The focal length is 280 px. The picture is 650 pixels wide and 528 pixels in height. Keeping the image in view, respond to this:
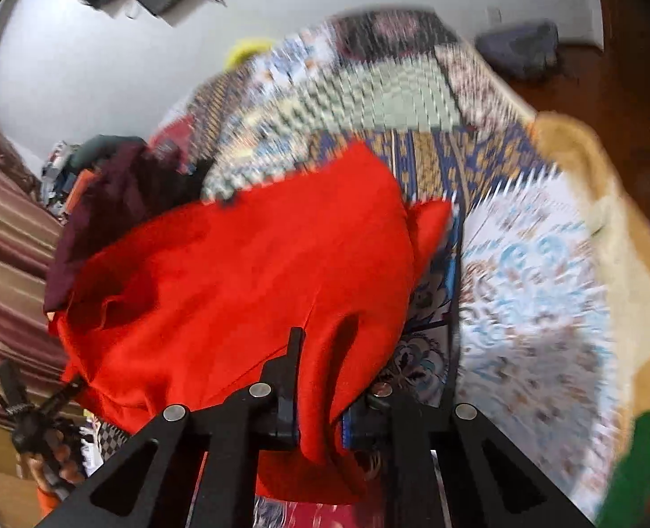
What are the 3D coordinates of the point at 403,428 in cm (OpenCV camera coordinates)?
(2.1, 4.4, 6.1)

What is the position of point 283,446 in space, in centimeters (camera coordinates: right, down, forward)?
(-1.2, 5.2, 6.5)

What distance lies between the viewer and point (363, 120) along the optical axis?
0.322 meters

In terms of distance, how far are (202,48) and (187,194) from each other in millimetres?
1076

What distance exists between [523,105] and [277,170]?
1.136ft

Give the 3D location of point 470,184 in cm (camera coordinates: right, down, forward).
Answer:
(13.9, -7.6, 22.7)

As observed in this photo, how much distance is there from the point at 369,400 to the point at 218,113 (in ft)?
1.962

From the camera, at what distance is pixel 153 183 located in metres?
0.293

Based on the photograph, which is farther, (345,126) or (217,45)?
(217,45)

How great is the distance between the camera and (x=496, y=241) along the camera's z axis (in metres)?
0.154

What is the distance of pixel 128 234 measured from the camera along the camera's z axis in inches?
10.72

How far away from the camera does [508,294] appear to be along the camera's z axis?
0.130 meters

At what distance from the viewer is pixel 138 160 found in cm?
27.8

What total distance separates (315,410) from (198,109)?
65.1cm

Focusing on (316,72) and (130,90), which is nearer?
(316,72)

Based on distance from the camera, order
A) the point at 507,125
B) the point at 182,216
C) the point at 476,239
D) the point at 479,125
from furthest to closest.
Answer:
the point at 182,216 → the point at 479,125 → the point at 507,125 → the point at 476,239

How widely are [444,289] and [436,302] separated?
0.010 m

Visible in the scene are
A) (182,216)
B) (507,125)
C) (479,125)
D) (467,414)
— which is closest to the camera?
(467,414)

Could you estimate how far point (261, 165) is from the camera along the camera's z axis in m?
0.317

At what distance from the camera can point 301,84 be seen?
414 millimetres

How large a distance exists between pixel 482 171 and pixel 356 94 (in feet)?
0.786

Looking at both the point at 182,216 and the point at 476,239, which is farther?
the point at 182,216

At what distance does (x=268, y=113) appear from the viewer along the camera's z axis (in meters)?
0.425
